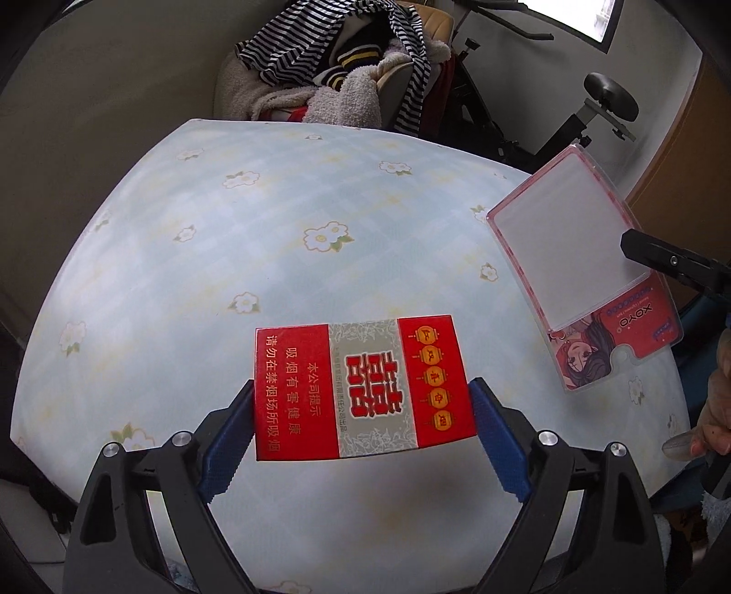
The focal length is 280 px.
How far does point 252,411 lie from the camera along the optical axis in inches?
3.79

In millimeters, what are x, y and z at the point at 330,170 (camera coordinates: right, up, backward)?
(-41, 165, -318)

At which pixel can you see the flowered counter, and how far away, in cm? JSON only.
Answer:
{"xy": [273, 255], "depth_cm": 23.3}

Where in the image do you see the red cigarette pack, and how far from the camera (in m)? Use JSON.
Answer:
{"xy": [362, 389], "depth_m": 0.103}

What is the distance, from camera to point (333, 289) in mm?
223

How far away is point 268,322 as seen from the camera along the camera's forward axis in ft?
0.651

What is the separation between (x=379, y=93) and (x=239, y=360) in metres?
0.553

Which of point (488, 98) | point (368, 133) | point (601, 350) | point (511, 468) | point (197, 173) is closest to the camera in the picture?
point (511, 468)

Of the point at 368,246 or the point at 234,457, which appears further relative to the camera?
the point at 368,246

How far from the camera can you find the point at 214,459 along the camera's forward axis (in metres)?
0.064

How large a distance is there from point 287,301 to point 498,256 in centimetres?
22.0

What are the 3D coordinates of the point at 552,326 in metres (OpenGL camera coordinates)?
(0.137, -0.016, -0.171)

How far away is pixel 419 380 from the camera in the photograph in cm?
10.6

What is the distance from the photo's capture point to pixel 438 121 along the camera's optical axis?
0.757 metres

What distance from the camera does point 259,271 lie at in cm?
22.2

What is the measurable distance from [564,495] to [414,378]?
7.2 cm

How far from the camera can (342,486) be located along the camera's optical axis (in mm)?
146

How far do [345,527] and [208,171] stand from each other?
395 mm

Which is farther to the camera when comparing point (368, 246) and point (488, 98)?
point (488, 98)
